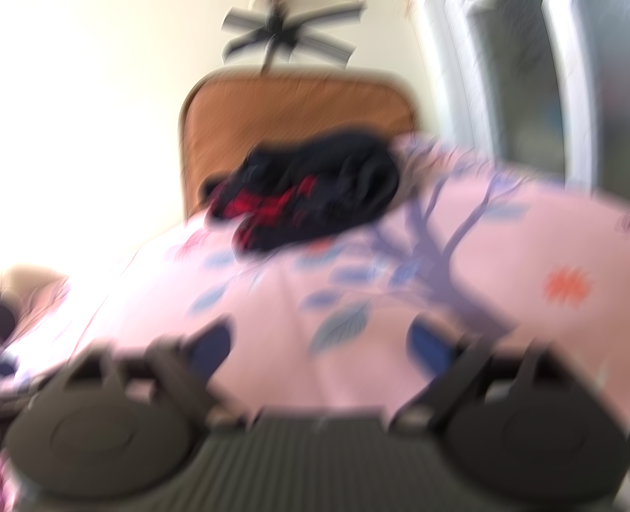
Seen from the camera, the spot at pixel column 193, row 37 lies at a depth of 36.0 cm.
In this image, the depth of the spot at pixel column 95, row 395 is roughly 5.8 cm.
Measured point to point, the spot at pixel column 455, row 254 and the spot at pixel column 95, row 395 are 19.5 cm apart.
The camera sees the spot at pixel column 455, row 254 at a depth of 19.0 cm.
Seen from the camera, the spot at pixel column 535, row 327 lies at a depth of 12.4 cm.
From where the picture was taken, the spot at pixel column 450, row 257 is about 19.0 cm away.
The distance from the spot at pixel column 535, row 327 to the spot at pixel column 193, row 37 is 49.9 cm.
